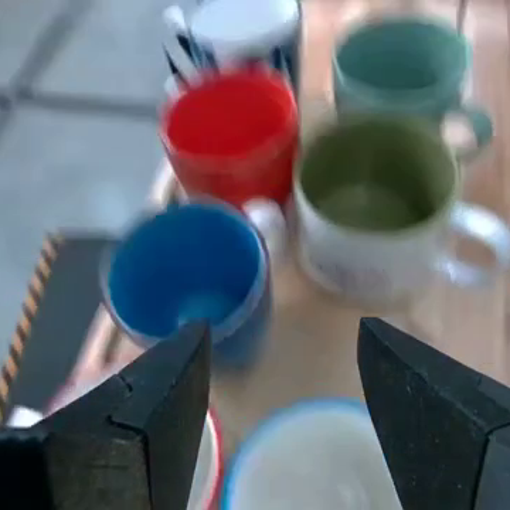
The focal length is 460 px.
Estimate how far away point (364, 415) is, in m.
0.191
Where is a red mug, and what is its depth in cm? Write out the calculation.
Position in the image: (228, 121)
Opposite edges: (163, 138), (298, 138)
Size in pixels = 298 - 163 = 135 px
Physical size ~ 8.5 cm
Depth = focal length * physical size / size in pixels = 460 * 8.5 / 135 = 29.0 cm
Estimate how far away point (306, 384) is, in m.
0.300
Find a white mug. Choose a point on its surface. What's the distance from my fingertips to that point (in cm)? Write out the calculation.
Where the fingertips would meet: at (292, 339), depth ~ 11.0 cm
White mug: at (383, 210), depth ~ 31.5 cm
Ahead = object depth - fingertip depth = 31.5 - 11.0 = 20.5 cm
Right of the fingertips ~ 8.1 cm
Down from the fingertips ~ -5.2 cm
Straight-line distance = sqrt(ahead**2 + right**2 + down**2) = sqrt(20.5**2 + 8.1**2 + (-5.2)**2) = 22.6 cm
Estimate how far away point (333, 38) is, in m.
0.534
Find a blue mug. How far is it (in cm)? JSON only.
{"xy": [184, 269], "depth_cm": 28.8}
